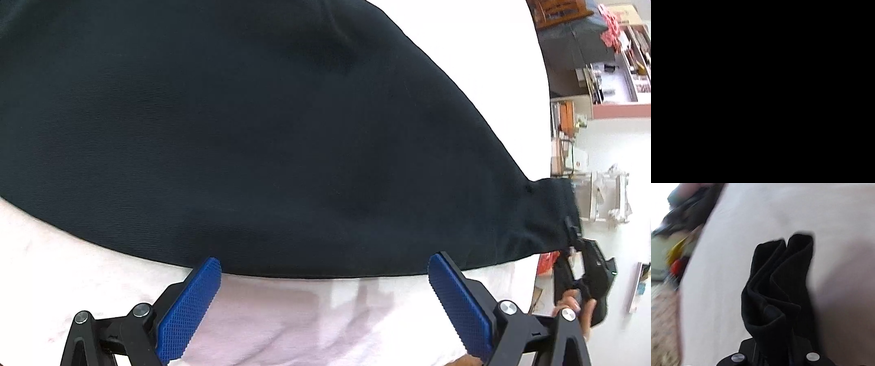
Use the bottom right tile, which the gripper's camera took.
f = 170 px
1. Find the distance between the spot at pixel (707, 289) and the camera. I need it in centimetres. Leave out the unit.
59.7
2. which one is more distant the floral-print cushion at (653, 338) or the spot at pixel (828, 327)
floral-print cushion at (653, 338)
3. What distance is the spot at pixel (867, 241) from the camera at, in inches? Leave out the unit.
6.0
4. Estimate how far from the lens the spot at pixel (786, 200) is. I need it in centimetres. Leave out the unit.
30.7
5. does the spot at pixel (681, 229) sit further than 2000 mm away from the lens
Nope.
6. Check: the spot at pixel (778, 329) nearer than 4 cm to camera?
Nope.
